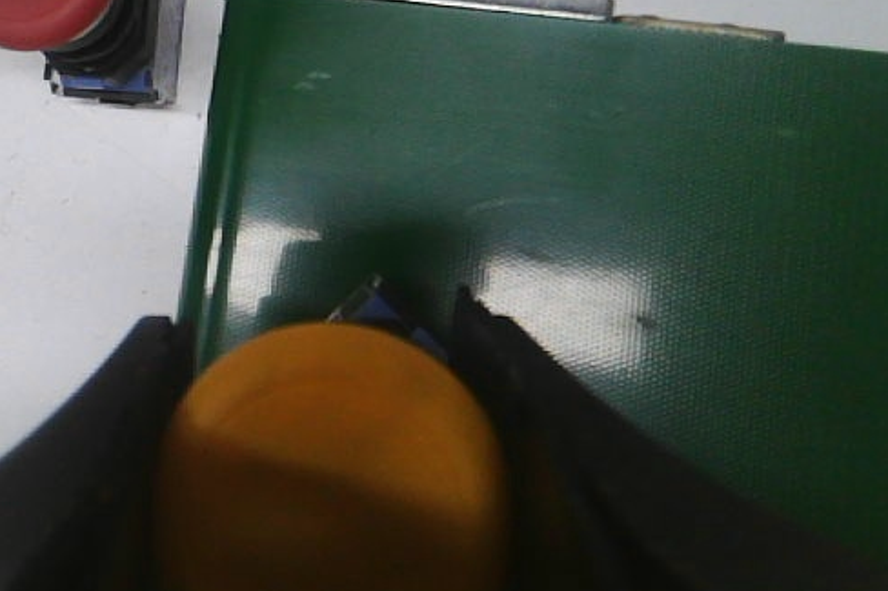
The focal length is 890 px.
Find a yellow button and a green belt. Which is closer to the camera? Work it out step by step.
Yellow button: pixel (328, 475), depth ≈ 9.5 cm
Green belt: pixel (555, 173), depth ≈ 17.5 cm
Depths: 9.5 < 17.5
Closer to the camera: yellow button
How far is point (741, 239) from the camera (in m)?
0.170
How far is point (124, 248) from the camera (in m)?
0.251
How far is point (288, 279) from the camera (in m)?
0.177
